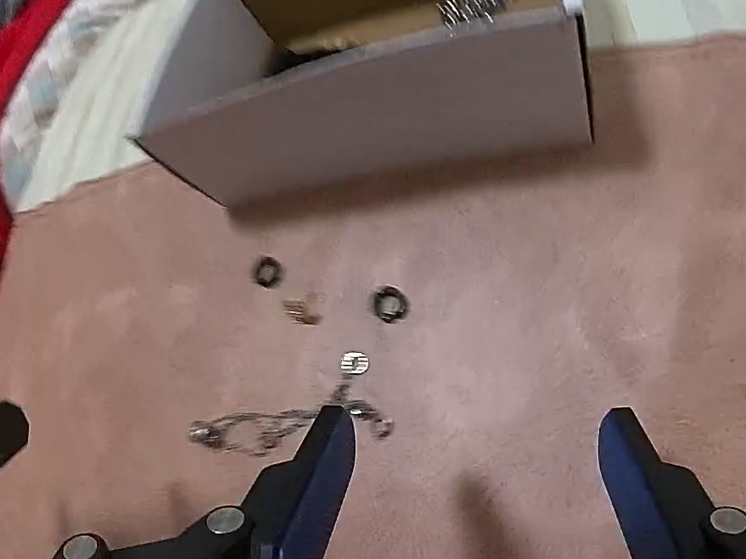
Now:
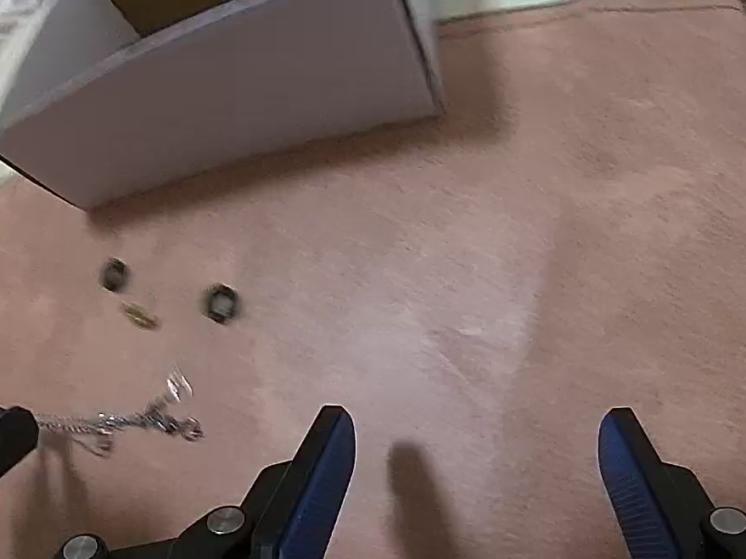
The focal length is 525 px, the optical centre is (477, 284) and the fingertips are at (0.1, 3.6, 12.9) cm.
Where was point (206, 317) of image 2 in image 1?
[374, 316]
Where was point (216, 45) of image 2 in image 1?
[403, 71]
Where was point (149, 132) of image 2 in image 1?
[319, 141]
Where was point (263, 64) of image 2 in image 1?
[447, 89]
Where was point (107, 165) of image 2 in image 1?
[265, 168]
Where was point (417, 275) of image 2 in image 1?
[578, 286]
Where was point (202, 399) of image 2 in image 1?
[373, 393]
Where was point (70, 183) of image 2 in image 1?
[221, 182]
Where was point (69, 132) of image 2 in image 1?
[235, 135]
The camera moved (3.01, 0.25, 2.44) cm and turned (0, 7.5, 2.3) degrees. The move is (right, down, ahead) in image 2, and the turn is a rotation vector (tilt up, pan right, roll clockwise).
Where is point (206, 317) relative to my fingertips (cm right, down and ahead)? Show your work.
Same point in image 1: (374, 316)
Lens distortion: too large to triangulate
Estimated depth ≈ 16.6 cm
Right of the camera ≈ -9.4 cm
Down from the camera ≈ 1.2 cm
Offset = (right, down, depth) − fingertips = (-9.4, 1.2, 16.6) − (0.1, 3.6, 12.9) = (-9.5, -2.4, 3.7) cm
Between the fingers? no
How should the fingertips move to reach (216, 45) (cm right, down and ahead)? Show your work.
Same point in image 1: (403, 71)
Lens distortion: too large to triangulate
Estimated depth ≈ 12.9 cm
Right of the camera ≈ -7.7 cm
Down from the camera ≈ -7.0 cm
Offset = (right, down, depth) − fingertips = (-7.7, -7.0, 12.9) − (0.1, 3.6, 12.9) = (-7.8, -10.6, 0.0) cm
Between the fingers? no
